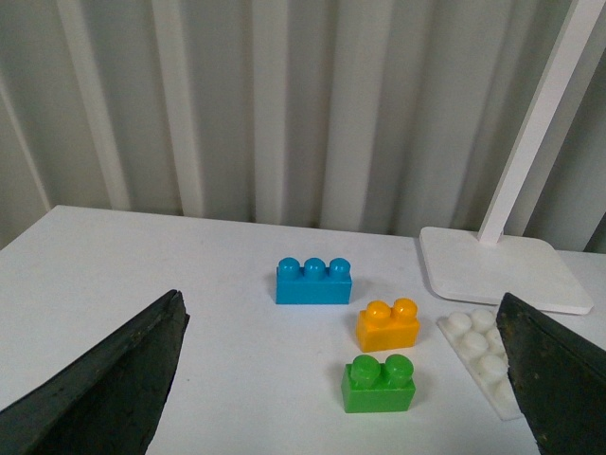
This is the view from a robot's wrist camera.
- What is the remaining forward travel for the fingers to reach the yellow block in millimetres?
- Around 237 millimeters to go.
- Which way is the yellow block, left or right of the gripper jaws?
- I'm going with right.
- In the gripper frame, where vertically is the yellow block compared with the gripper's line of pointing in millimetres?
- You need 235 millimeters down.
